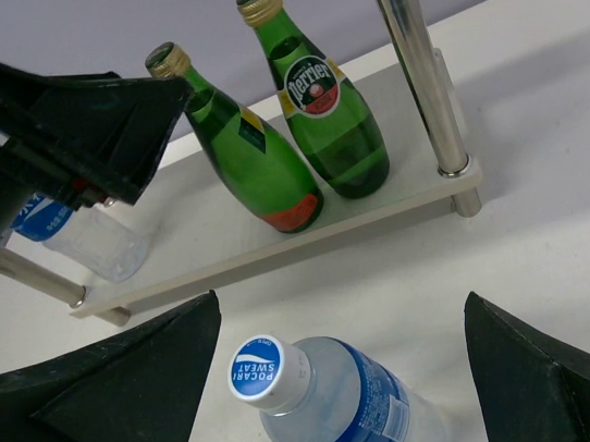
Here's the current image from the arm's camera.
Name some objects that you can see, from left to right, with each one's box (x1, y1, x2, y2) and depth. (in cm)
1. blue white plastic bottle: [12, 194, 148, 282], 44.1 cm
2. white shelf rack: [72, 48, 481, 318], 46.5 cm
3. green glass bottle: [146, 42, 323, 233], 34.1 cm

